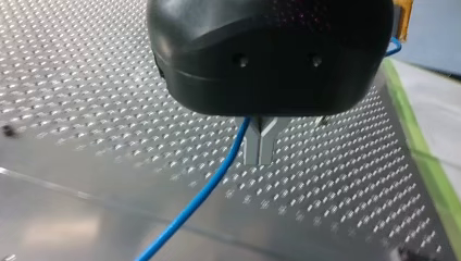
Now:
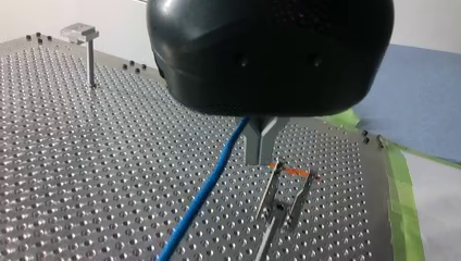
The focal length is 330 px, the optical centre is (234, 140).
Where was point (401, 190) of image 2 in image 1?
[392, 79]
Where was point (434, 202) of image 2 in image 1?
[413, 87]
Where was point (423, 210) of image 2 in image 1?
[407, 90]
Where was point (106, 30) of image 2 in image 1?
out of view
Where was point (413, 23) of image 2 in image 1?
out of view
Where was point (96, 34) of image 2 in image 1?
out of view
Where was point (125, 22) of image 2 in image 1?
out of view
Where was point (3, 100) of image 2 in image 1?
out of view
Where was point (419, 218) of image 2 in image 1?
[406, 94]
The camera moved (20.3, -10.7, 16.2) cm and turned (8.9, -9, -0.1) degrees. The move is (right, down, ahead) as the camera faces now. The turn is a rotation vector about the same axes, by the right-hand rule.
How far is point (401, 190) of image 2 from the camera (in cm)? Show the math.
In image 1: (392, 79)
Lens distortion: small
With the camera's turn undone = (392, 79) rotated by (-8.9, 9, 0.1) degrees = (458, 128)
Disparity in y = 128 − 190 = -62 px
Pixels from centre = 128 − 140 = -12 px
Depth = (focal length × move down − pixels from centre × move ahead) / disparity = (330 × (-10.7) − (-12) × 16.2) / (-62) = (-3531 − (-194.4)) / (-62) = -3336.6 / (-62) = 53.8 cm
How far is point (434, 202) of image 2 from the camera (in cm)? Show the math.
In image 1: (413, 87)
Lens distortion: small
With the camera's turn undone = (413, 87) rotated by (-8.9, 9, 0.1) degrees = (484, 136)
Disparity in y = 136 − 202 = -66 px
Pixels from centre = 136 − 140 = -4 px
Depth = (focal length × move down − pixels from centre × move ahead) / disparity = (330 × (-10.7) − (-4) × 16.2) / (-66) = (-3531 − (-64.8)) / (-66) = -3466.2 / (-66) = 52.5 cm
